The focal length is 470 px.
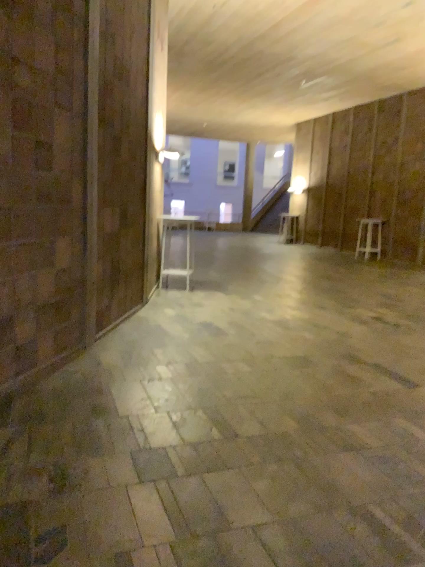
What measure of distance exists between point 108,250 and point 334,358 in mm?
2471

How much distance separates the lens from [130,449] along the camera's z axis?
8.89ft

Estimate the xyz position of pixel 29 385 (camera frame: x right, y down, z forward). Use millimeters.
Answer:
(-1377, 814, 3549)

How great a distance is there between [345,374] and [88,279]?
8.14 feet

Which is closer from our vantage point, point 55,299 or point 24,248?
point 24,248

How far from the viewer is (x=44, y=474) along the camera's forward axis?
7.93 feet

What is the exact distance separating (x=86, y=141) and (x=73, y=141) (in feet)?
0.74

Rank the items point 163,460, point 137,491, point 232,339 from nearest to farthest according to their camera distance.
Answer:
point 137,491
point 163,460
point 232,339

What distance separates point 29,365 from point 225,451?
5.79 ft

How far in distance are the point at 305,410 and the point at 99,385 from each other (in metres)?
1.55

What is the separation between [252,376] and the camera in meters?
4.01

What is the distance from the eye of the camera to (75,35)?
3.85m

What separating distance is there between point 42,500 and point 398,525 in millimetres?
1662

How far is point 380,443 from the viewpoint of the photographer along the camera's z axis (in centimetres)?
294

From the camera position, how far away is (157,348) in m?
4.51

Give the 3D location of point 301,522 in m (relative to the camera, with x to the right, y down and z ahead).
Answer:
(0.41, 1.12, 2.16)

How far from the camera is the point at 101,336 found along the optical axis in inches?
185

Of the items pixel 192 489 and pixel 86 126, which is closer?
pixel 192 489

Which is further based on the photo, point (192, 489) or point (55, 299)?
point (55, 299)

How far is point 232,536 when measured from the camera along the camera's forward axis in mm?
2018

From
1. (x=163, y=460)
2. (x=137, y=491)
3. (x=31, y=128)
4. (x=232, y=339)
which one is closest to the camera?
(x=137, y=491)

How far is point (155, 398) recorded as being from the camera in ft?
11.4

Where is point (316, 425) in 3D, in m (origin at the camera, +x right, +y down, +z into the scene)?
(0.70, 0.99, 3.14)
